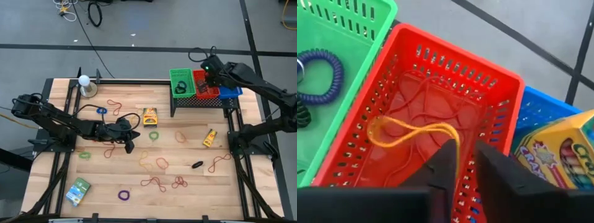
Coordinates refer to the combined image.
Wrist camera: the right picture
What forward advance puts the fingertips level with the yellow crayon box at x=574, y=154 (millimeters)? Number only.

21

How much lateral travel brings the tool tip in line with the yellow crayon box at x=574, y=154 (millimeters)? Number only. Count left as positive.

-75

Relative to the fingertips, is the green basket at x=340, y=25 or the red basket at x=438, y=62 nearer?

red basket

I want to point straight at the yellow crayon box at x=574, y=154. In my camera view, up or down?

down

